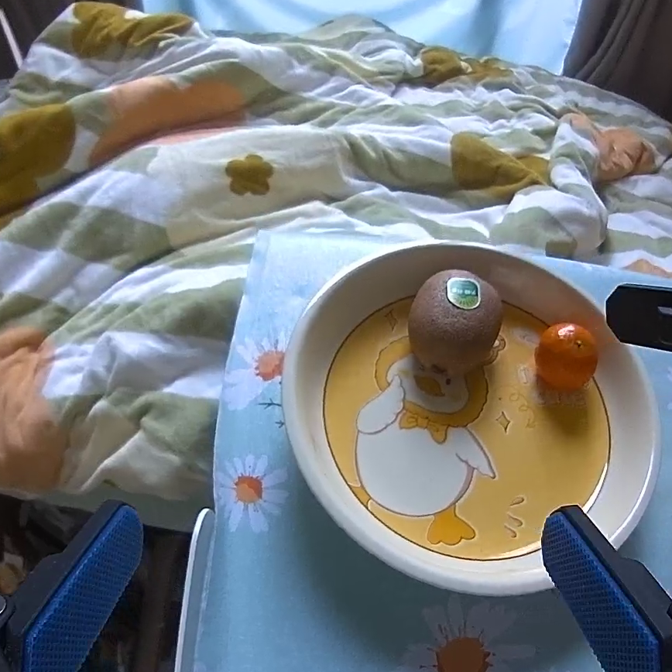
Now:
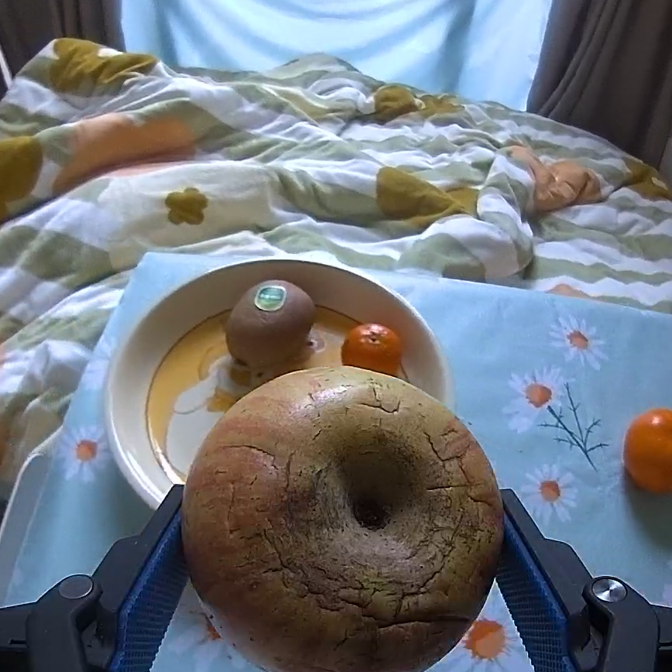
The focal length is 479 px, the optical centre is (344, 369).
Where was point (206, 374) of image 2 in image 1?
[386, 382]
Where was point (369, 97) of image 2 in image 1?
[416, 60]
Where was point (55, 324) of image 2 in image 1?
[112, 311]
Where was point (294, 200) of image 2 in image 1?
[365, 168]
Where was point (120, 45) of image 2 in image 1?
[141, 9]
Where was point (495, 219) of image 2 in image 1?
[577, 192]
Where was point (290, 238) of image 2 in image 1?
[369, 208]
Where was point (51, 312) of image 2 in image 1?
[103, 298]
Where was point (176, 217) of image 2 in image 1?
[240, 188]
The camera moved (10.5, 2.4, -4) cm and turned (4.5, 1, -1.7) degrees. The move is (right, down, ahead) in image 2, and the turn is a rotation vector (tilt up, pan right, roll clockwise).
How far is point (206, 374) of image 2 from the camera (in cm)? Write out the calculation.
Same point in image 1: (386, 382)
Lens distortion: small
Corrected for the turn = (386, 382) rotated by (-4.5, -1, 1.7) degrees = (377, 421)
Shift in x = 377 - 206 = 171 px
Pixels from centre = 377 - 344 = 33 px
Depth = (focal length * move right - pixels from centre * move ahead) / shift = (479 * 10.5 - 33 * (-4)) / 171 = (5029.5 - (-132)) / 171 = 5161.5 / 171 = 30.2 cm
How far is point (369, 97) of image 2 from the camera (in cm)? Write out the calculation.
Same point in image 1: (416, 60)
Lens distortion: too large to triangulate
Depth ~ 99.0 cm
